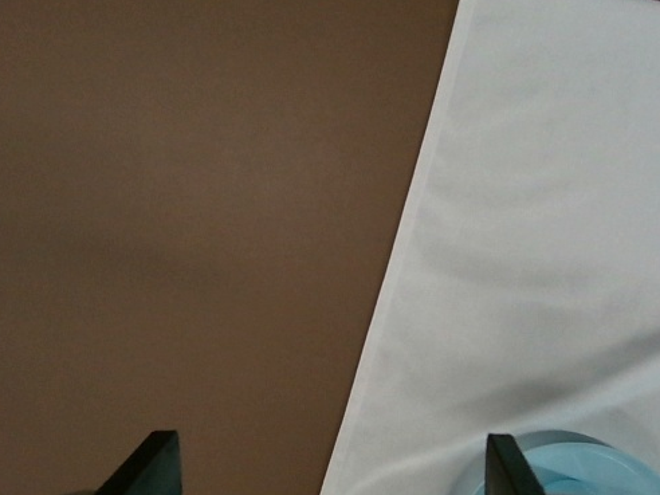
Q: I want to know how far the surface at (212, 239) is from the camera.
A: approximately 438mm
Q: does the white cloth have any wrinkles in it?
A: yes, it has some wrinkles
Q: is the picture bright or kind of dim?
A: it's kind of dim, with soft shadows and darker areas toward the edges.
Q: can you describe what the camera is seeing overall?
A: a plain brown surface fills the left side, and a wrinkled white cloth covers the right, with a slanted edge between them. part of a round light blue dish-like object shows at the bottom right, and two dark gripper tips poke in from the bottom.
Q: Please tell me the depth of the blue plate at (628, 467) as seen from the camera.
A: approximately 392mm
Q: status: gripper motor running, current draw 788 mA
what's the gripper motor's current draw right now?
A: the gripper motor is drawing 788 mA.
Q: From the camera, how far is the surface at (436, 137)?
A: approximately 407mm
